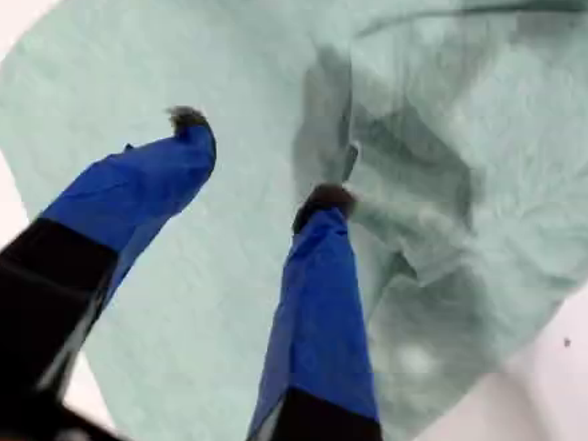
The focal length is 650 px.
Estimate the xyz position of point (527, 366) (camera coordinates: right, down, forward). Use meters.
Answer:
(0.087, 0.055, 0.244)

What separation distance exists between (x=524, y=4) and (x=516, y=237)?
0.262ft

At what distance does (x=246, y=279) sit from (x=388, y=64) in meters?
0.113

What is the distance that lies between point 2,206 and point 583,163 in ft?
0.950

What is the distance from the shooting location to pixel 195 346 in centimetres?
31.4

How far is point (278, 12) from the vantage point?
27.0 cm

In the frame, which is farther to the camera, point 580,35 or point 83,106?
point 83,106

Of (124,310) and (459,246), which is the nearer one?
(459,246)

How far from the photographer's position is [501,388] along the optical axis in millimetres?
249

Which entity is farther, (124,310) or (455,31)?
(124,310)

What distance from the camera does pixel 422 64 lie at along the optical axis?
0.790ft

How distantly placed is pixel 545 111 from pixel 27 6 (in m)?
0.250

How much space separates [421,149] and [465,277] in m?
0.050

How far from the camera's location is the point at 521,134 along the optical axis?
22.7 centimetres

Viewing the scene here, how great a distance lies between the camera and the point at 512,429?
0.250 metres

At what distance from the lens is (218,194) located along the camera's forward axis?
29.5 centimetres

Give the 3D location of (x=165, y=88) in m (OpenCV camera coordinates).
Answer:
(-0.058, -0.059, 0.298)

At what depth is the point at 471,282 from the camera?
238 millimetres

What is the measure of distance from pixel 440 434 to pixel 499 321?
59 millimetres

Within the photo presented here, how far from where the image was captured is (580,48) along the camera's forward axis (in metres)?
0.222

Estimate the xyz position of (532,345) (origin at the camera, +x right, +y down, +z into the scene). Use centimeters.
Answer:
(8.8, 4.6, 24.2)
